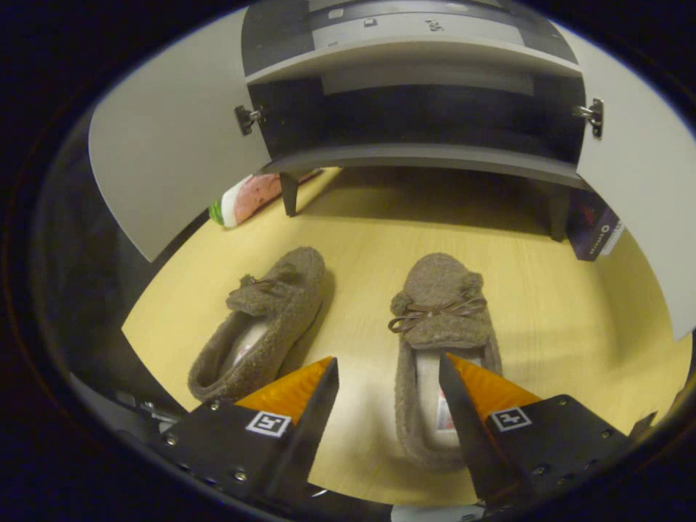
Is the yellow wood floor at column 536, row 290 more distant from the camera than 50 cm?
No.
Determine whether the point at column 461, row 201 is located at a distance greater than 76 cm from the camera.
No.
The point at column 486, row 259 or the point at column 374, row 248, which one's closer?
The point at column 486, row 259.
Range to the shoe cabinet at column 420, row 156?
24.9 cm.
Any idea how far the point at column 276, row 340 is from the yellow wood floor at column 536, row 290?
29.9 cm.
Which of the point at column 343, row 141 or the point at column 276, row 340 is the shorter distance from the camera?
The point at column 276, row 340.
Depth of the point at column 428, row 205 from the viewer?
38.2 cm.
depth from camera for the point at column 463, row 163
22.9 cm.
